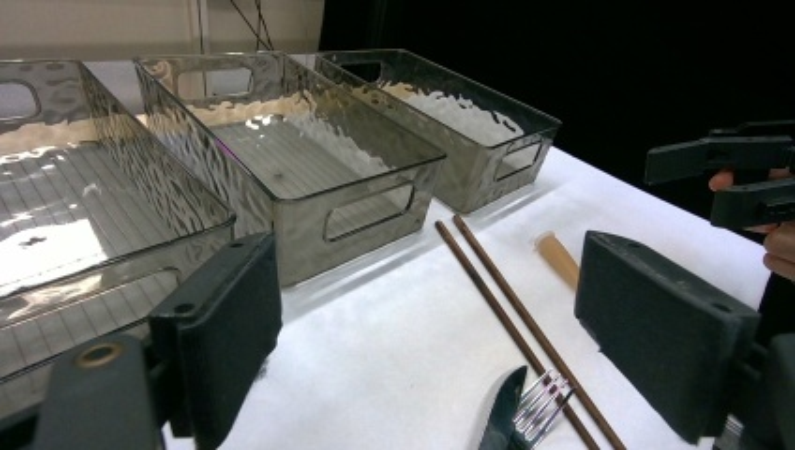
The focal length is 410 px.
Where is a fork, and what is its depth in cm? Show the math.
Location: (544, 398)
Edge pixels: (522, 398), (553, 418)
Apparent size = sqrt((553 - 522)^2 + (418 - 398)^2) = 37 px
True size: about 2.1 cm
Depth = focal length * true size / apparent size = 410 * 2.1 / 37 = 23.3 cm
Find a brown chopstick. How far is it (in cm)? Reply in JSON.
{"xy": [561, 366], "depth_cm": 27.3}
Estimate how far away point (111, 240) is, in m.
0.282
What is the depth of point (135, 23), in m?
1.029
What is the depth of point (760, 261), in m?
0.449
